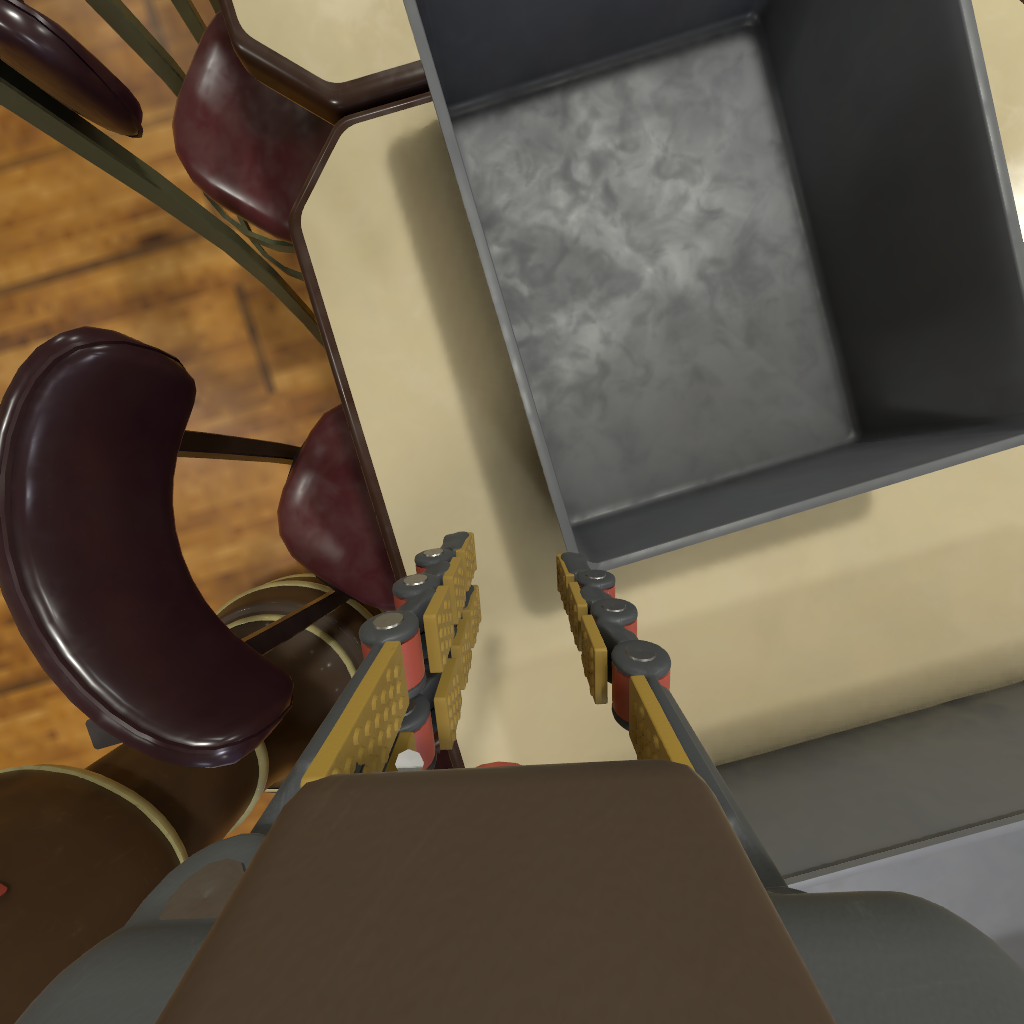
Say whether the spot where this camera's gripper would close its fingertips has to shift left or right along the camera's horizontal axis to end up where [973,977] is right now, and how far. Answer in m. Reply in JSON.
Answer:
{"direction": "right", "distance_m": 0.035}

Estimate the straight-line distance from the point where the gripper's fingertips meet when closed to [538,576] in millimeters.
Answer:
224

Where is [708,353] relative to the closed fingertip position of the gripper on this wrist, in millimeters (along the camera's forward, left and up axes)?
(207, -184, 184)

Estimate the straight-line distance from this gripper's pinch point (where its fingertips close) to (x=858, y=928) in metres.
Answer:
0.13

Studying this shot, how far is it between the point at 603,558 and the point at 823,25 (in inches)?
17.82

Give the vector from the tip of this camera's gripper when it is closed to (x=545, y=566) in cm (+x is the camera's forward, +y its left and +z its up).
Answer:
(22.0, -3.1, -1.9)

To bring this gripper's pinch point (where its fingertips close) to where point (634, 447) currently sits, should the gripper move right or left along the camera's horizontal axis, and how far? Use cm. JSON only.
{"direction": "right", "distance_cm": 11.5}

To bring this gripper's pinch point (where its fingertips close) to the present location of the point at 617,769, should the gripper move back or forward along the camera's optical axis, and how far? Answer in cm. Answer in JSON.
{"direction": "back", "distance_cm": 13.7}

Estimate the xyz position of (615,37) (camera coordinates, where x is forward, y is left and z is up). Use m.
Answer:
(0.339, -0.089, 0.409)

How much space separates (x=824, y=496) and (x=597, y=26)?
42.1 cm

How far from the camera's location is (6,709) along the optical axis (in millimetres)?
1148

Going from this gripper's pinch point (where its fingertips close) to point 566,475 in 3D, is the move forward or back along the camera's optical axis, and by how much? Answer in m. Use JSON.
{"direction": "forward", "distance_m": 0.213}

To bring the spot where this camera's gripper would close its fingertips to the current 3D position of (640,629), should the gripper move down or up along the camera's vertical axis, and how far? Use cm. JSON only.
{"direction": "down", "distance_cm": 8.3}

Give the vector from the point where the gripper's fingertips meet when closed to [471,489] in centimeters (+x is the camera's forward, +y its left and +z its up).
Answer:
(21.5, 4.2, 5.6)

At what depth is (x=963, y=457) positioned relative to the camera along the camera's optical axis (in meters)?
0.25

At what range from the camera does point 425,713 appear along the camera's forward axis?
4.16 inches

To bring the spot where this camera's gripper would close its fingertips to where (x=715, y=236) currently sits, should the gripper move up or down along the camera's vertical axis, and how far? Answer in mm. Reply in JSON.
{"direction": "up", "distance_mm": 291}

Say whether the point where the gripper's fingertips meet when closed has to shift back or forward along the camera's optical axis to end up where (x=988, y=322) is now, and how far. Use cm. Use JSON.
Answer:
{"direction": "forward", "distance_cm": 10.1}

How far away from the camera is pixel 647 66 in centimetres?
35.7

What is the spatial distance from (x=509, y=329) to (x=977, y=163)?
1.038 ft
